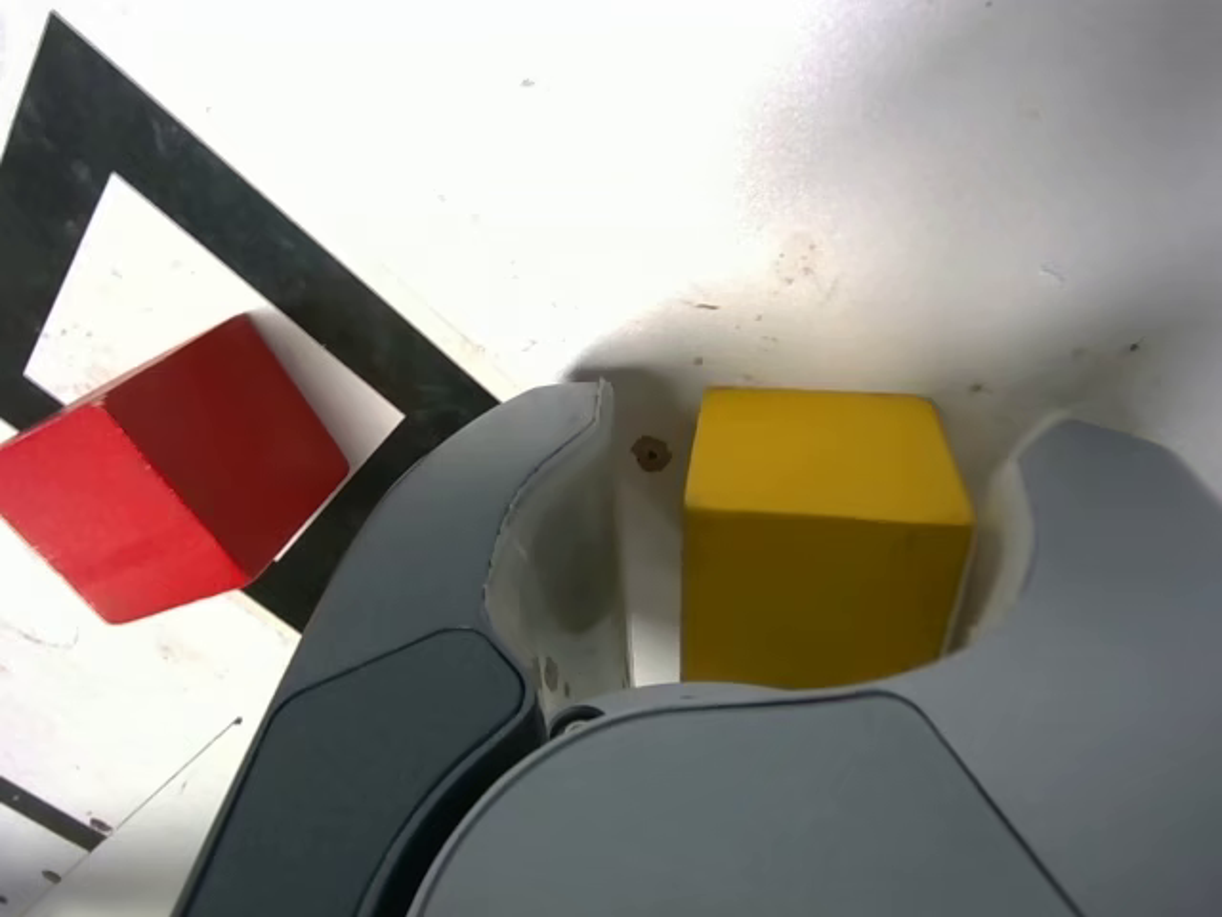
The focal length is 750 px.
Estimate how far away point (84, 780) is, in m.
0.263
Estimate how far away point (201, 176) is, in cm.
13.6
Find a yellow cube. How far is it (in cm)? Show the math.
Position in the image: (821, 545)
Endpoints: (682, 534), (970, 545)
Size in pixels = sqrt((970 - 682)**2 + (545 - 534)**2) = 288 px
Actual size ~ 3.9 cm
Depth = focal length * actual size / size in pixels = 750 * 3.9 / 288 = 10.2 cm
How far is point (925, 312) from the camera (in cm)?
12.5
